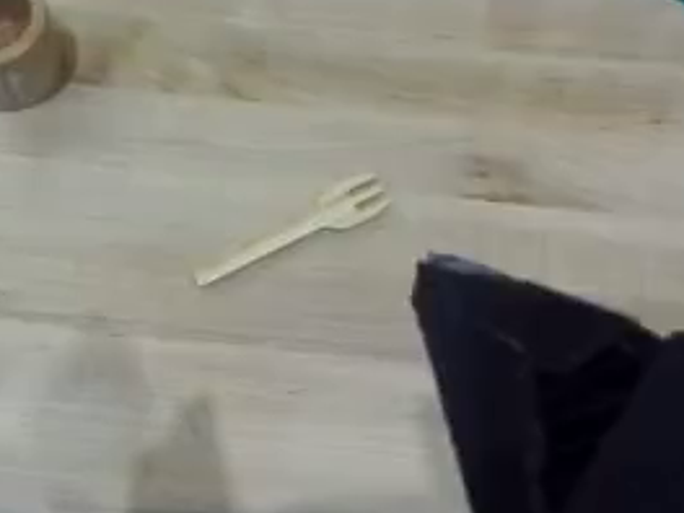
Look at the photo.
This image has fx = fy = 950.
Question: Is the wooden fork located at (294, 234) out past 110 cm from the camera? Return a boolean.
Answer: False

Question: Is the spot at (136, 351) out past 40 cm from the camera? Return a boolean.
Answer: True

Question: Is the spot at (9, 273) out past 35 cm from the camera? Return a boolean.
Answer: True

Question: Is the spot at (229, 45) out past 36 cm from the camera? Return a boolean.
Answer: True

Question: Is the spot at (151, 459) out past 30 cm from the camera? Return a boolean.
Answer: True

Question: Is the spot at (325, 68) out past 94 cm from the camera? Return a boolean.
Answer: False

